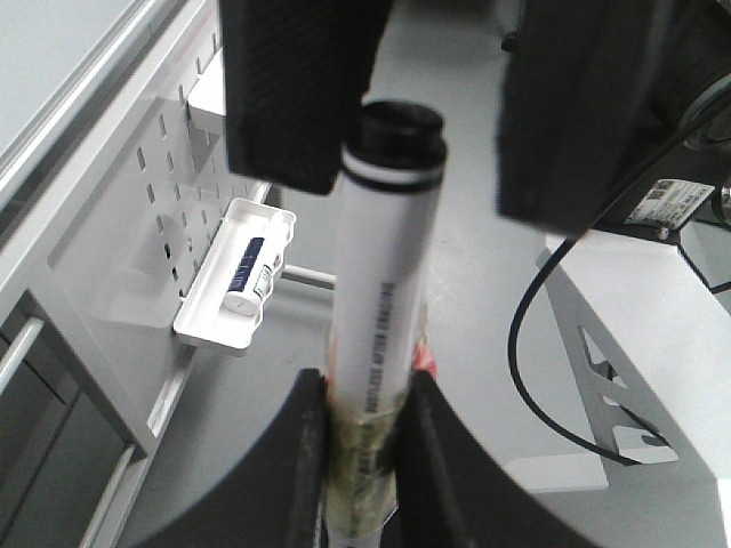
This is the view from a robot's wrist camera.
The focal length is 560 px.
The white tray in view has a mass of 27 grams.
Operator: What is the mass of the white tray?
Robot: The white tray has a mass of 27 grams.
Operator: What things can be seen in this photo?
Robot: Dark gripper fingers, a white cylindrical object with a black end, a white tray with a dark blue and white cylinder in it, slotted panels, metal rods and a black cable.
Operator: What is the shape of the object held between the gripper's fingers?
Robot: A long cylinder
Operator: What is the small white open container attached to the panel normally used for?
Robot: Holding small items
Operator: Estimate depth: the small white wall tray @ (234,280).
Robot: 0.653 m
